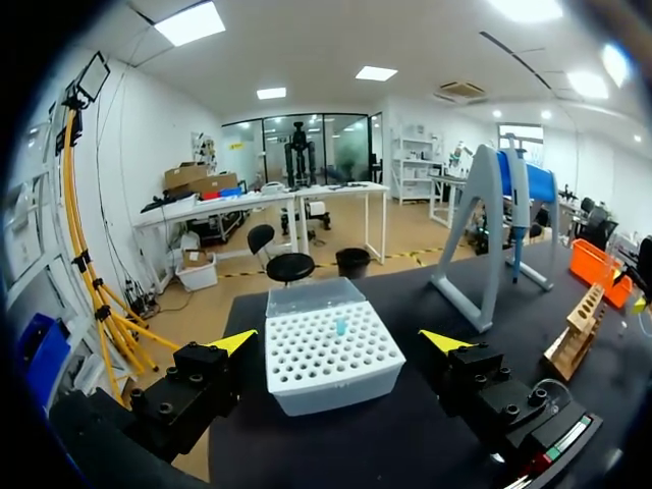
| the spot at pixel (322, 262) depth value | 2.20 meters. |
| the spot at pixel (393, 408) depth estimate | 0.19 meters. |
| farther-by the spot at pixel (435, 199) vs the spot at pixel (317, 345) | 4.47 meters. |
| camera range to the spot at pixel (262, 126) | 4.68 meters. |
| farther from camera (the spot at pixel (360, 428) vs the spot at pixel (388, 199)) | The spot at pixel (388, 199). |
